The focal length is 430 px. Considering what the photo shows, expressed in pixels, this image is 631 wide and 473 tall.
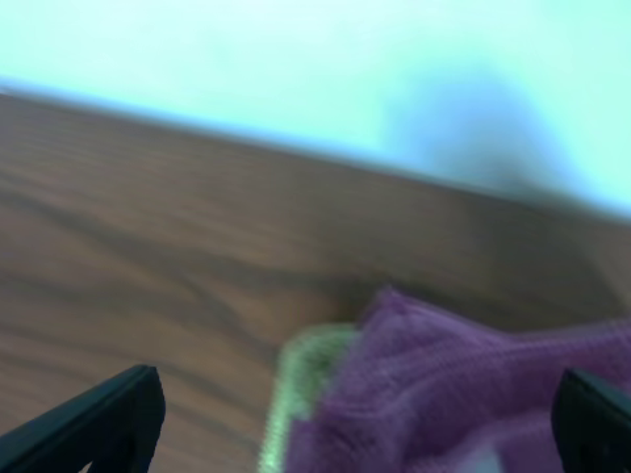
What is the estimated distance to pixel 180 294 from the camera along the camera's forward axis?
22.4 cm

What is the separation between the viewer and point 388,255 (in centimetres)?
22.0

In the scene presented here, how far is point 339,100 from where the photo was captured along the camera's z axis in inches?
9.45

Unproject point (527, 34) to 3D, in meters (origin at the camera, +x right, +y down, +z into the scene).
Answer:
(0.092, -0.087, 0.176)

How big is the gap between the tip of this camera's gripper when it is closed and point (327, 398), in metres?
0.054

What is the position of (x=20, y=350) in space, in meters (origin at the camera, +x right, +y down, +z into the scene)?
(-0.144, 0.056, 0.221)

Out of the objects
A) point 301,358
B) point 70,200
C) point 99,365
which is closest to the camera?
point 301,358

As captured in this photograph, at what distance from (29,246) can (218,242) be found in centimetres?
10.8

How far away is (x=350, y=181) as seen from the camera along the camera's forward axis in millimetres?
245

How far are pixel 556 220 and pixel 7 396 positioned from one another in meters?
0.285

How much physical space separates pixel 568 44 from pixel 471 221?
0.093 meters

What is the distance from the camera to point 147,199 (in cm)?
25.7

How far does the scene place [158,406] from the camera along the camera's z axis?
99 millimetres

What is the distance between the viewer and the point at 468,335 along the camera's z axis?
0.152 m

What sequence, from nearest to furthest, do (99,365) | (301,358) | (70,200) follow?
1. (301,358)
2. (99,365)
3. (70,200)

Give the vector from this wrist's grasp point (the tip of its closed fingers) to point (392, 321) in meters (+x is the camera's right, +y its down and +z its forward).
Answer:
(0.021, -0.002, 0.063)

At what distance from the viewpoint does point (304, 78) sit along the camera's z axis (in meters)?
0.237

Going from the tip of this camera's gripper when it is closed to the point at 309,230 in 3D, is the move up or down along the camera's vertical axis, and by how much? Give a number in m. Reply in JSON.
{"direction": "up", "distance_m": 0.037}

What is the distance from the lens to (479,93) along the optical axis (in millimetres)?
204

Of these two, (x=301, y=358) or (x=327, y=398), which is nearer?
(x=327, y=398)

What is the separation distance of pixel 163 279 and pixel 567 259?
0.683 ft

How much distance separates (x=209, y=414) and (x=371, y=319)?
89mm

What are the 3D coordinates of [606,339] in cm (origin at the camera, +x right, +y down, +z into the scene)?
(9.8, 3.5, 13.4)

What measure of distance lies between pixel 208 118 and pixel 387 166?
0.121 meters

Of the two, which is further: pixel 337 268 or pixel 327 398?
pixel 337 268

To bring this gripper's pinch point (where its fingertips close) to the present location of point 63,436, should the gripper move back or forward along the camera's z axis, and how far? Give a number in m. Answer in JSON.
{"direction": "back", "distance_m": 0.026}

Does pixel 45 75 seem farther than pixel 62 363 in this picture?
Yes
